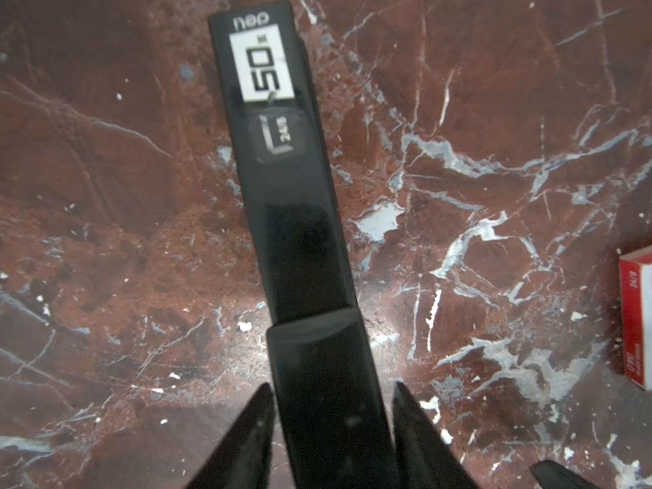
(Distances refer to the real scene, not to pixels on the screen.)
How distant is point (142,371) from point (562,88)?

23 centimeters

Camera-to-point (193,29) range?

10 centimeters

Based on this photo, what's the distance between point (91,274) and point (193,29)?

10 centimeters

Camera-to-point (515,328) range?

14 centimeters

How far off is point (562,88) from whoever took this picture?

12 centimeters

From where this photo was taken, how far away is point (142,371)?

13 centimeters

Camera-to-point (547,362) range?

15 centimeters

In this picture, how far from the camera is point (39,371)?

13 centimeters

